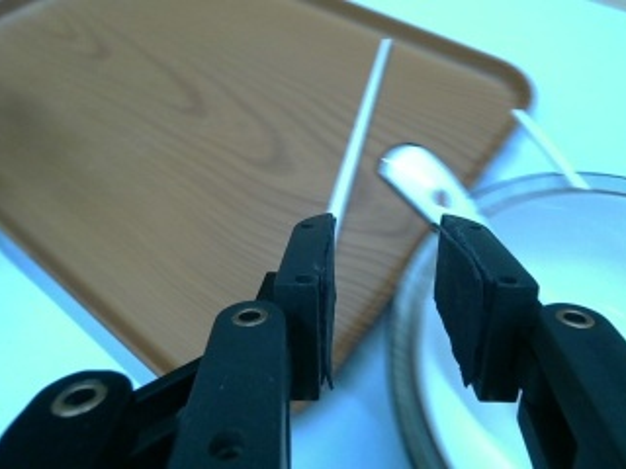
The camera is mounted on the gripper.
In terms of distance to the camera, which is greater: the surface at (491, 206) or the white chopstick at (357, 147)?
The white chopstick at (357, 147), it's more distant.
In terms of distance to the camera, which is greater: the surface at (564, 108) or the surface at (364, 341)?
The surface at (564, 108), it's more distant.
In terms of distance to the camera, which is greater: the surface at (585, 94) or the surface at (102, 317)?
The surface at (585, 94), it's more distant.
In terms of distance to the camera, which is greater: the surface at (22, 247) or the surface at (450, 286)?
The surface at (22, 247), it's more distant.
